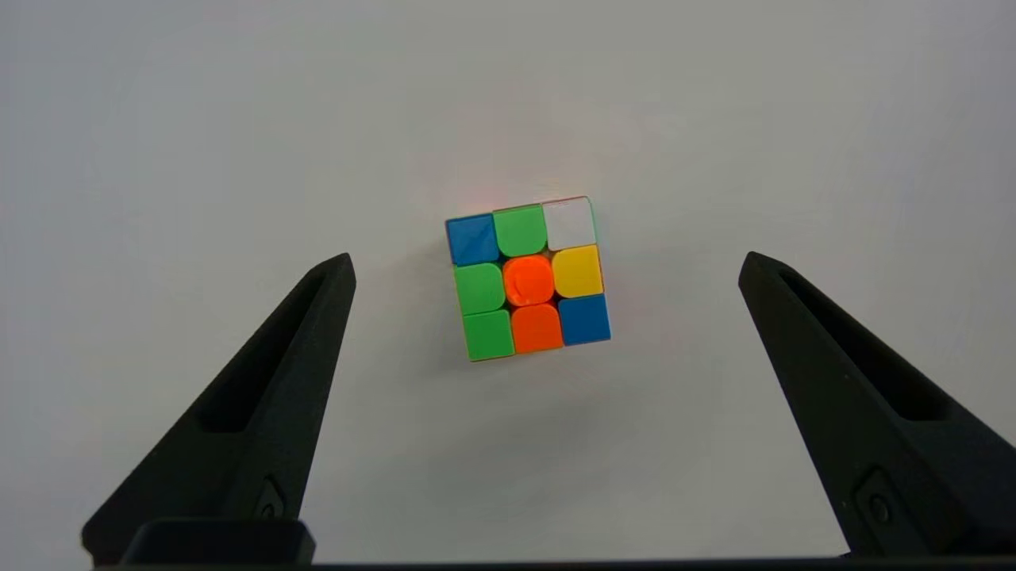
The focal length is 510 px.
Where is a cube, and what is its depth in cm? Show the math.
Position in the image: (527, 272)
Endpoints: (516, 206), (540, 351)
Apparent size = √((540 - 516)² + (351 - 206)²) = 147 px
Physical size ≈ 5.6 cm
Depth = focal length × physical size / apparent size = 510 × 5.6 / 147 = 19.4 cm
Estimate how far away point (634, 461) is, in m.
0.261
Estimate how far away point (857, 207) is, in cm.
24.7
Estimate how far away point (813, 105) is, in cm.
24.3
